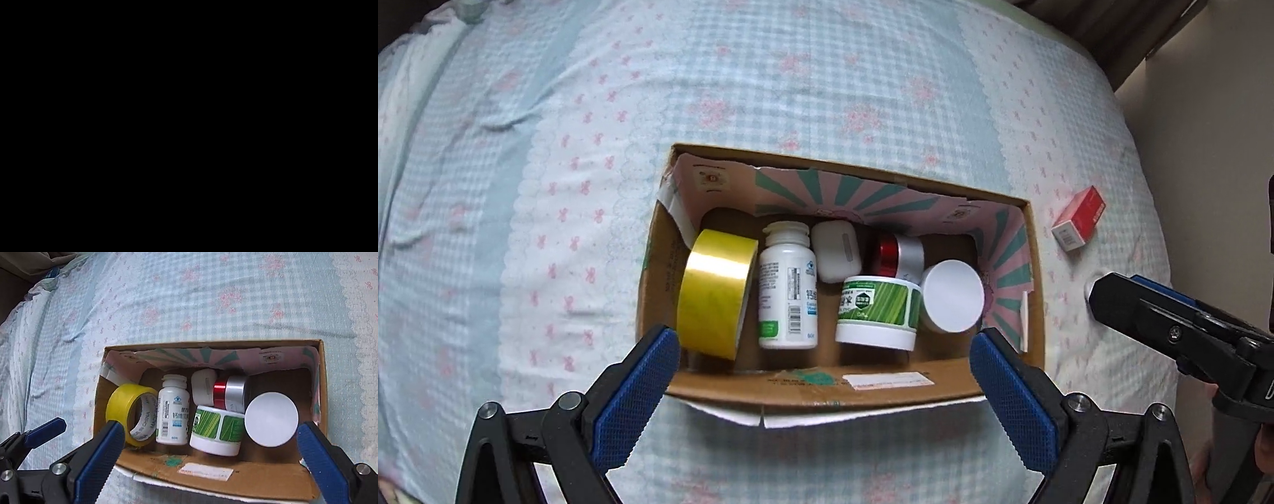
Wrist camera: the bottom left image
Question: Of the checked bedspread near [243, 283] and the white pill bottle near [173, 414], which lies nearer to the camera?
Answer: white pill bottle

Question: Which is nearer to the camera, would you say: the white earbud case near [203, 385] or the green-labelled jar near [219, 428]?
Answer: green-labelled jar

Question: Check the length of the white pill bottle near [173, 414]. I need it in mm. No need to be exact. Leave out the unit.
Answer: 107

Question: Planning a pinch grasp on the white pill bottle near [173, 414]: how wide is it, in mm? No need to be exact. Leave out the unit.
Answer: 48

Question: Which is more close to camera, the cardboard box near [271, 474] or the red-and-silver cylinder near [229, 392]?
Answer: cardboard box

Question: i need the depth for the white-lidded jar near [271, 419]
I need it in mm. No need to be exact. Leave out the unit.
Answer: 250

